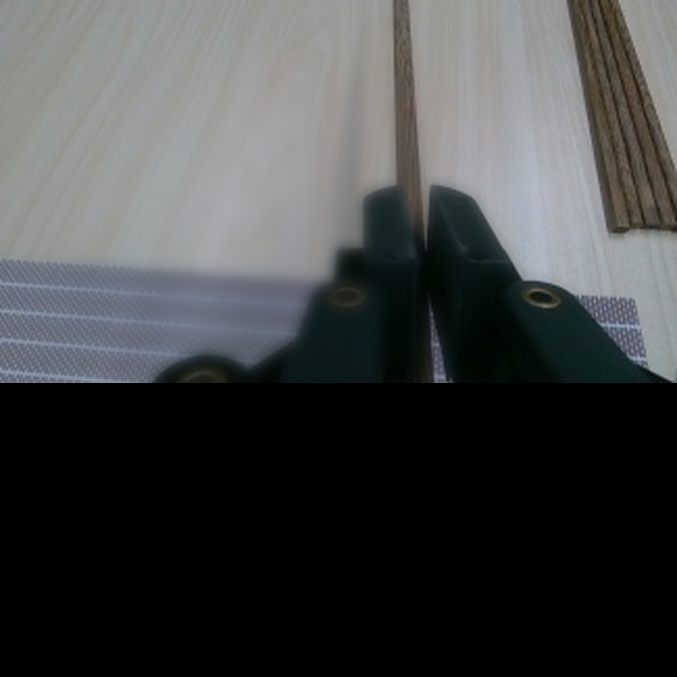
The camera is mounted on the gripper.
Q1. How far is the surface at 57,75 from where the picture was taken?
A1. 0.310 metres.

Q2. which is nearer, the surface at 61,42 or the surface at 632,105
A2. The surface at 632,105.

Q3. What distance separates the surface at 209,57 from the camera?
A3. 0.298 metres.

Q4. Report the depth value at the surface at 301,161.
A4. 0.245 metres.

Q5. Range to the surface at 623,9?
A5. 0.273 metres.

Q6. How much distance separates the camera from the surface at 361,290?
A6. 0.073 metres.

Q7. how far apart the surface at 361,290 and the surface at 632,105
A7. 0.227 metres.

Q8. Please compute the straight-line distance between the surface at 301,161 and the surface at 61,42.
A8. 0.209 metres.

